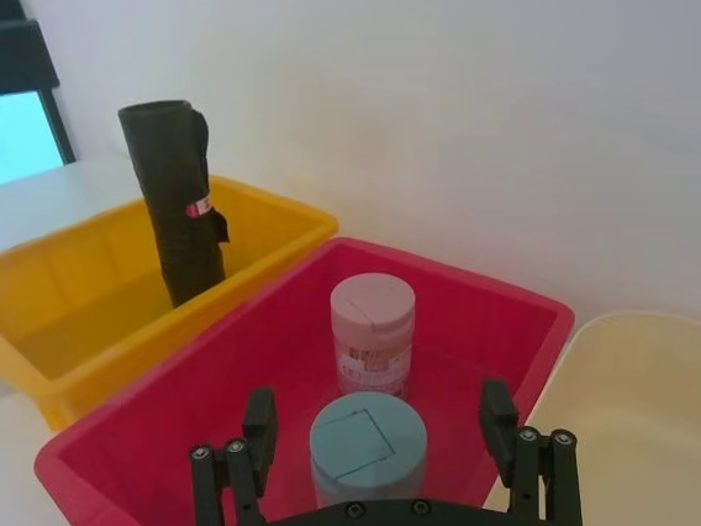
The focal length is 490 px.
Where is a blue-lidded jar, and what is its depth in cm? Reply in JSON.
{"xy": [368, 448], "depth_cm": 19.3}
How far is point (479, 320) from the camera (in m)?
0.317
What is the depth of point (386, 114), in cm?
38.4
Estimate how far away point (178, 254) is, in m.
0.357
